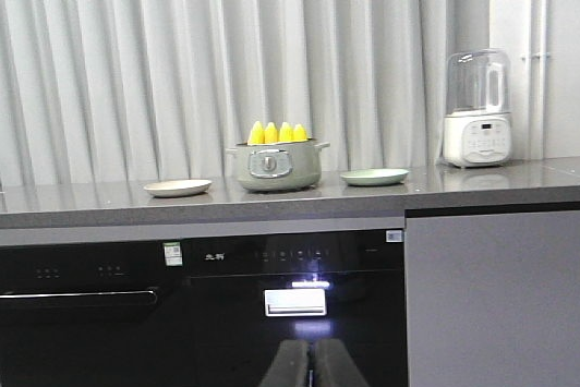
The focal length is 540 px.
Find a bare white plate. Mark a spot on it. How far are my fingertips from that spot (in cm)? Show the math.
Where the fingertips would meet: pixel (313, 380), depth ≈ 12.0 cm
Bare white plate: pixel (171, 188), depth ≈ 154.7 cm
Ahead = object depth − fingertip depth = 154.7 − 12.0 = 142.7 cm
Right of the fingertips ≈ -40.1 cm
Down from the fingertips ≈ -19.2 cm
Straight-line distance = √(ahead² + right² + down²) = √(142.7² + (-40.1)² + (-19.2)²) = 149.5 cm
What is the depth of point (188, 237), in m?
1.418
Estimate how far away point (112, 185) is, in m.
1.917
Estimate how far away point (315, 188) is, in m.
1.532
